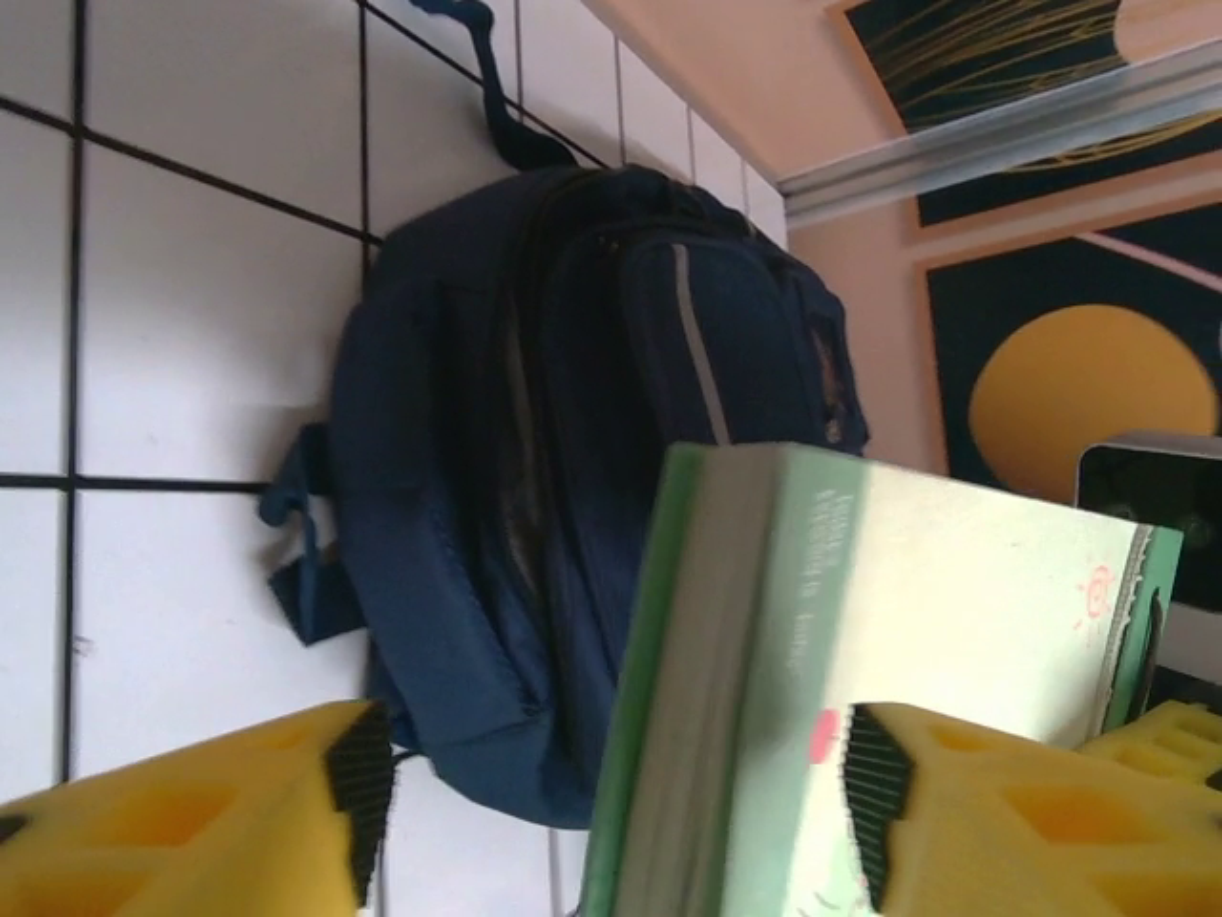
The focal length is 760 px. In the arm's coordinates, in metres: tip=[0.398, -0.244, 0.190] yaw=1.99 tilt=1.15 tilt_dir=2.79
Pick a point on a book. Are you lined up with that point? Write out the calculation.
Book: at (915, 612)
Going straight down, the gripper lands at: (23, 694)
Gap right in the picture ~ 0.040 m
Gap up in the picture ~ 0.017 m
Picture right, in the arm's axes = (cos(yaw), sin(yaw)) = (cos(1.99), sin(1.99)) = (-0.407, 0.913)
Picture up, in the arm's axes = (-sin(yaw), cos(yaw)) = (-0.913, -0.407)
Move = gap right * picture right + gap up * picture up = 0.040 * (-0.407, 0.913) + 0.017 * (-0.913, -0.407) = (-0.032, 0.030) m
Goal = tip + move = (0.398, -0.244) + (-0.032, 0.030) = (0.366, -0.214) m
Distance to move = sqrt((-0.032)**2 + 0.030**2) = 0.044 m
Lined up (within 0.02 m)? 0.044 >= 0.02, so no
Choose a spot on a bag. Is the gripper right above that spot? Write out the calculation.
Bag: at (552, 419)
Going straight down, the gripper lands at: (23, 694)
Gap right in the picture ~ 0.112 m
Gap up in the picture ~ 0.089 m
Picture right, in the arm's axes = (cos(yaw), sin(yaw)) = (cos(1.99), sin(1.99)) = (-0.407, 0.913)
Picture up, in the arm's axes = (-sin(yaw), cos(yaw)) = (-0.913, -0.407)
Move = gap right * picture right + gap up * picture up = 0.112 * (-0.407, 0.913) + 0.089 * (-0.913, -0.407) = (-0.127, 0.066) m
Goal = tip + move = (0.398, -0.244) + (-0.127, 0.066) = (0.271, -0.178) m
Distance to move = sqrt((-0.127)**2 + 0.066**2) = 0.143 m
Lined up (within 0.02 m)? 0.143 >= 0.02, so no
